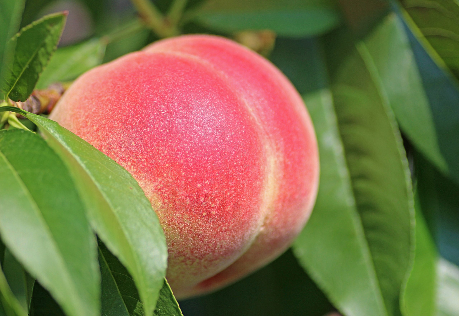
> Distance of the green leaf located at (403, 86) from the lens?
From the viewpoint of this photo, the green leaf located at (403, 86) is 227 millimeters away.
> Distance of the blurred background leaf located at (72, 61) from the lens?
From the viewpoint of this photo, the blurred background leaf located at (72, 61) is 233 millimeters away.
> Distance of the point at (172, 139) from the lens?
From the viewpoint of this photo, the point at (172, 139) is 167 millimeters away.
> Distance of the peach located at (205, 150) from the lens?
From the viewpoint of this photo, the peach located at (205, 150) is 168 millimeters away.
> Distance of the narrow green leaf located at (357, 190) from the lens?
From the viewpoint of this photo, the narrow green leaf located at (357, 190) is 226 millimeters away.
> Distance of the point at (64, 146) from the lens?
From the viewpoint of this photo, the point at (64, 146) is 153 millimeters away.
